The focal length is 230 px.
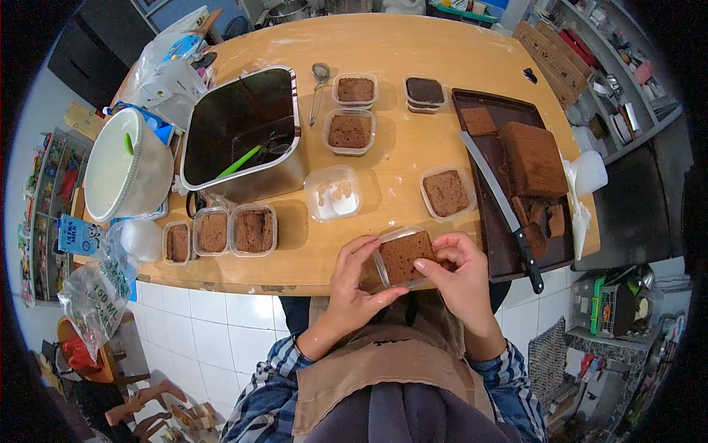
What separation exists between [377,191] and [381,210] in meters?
0.03

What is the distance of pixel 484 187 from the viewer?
0.32 m

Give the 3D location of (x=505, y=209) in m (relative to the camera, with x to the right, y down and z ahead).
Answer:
(0.247, -0.021, 0.310)

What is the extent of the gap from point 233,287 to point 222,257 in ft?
0.19

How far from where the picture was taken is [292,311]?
515 mm

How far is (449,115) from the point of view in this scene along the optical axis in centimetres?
37.1

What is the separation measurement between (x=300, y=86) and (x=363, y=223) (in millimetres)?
333

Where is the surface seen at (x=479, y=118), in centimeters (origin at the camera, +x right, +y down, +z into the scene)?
(23.8, -19.9, 35.2)

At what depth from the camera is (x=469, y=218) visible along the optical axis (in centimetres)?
33.4

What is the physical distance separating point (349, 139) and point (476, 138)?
0.23 metres

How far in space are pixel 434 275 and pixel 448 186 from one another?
5.50 inches

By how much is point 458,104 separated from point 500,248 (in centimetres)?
27.4

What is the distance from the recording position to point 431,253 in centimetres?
26.4

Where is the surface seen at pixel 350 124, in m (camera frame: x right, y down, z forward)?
(-0.006, -0.154, 0.333)

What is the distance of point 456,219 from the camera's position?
0.34 metres

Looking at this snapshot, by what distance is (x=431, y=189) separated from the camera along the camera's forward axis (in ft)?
1.02

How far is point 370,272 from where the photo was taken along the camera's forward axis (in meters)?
0.33

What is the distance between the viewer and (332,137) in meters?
0.33
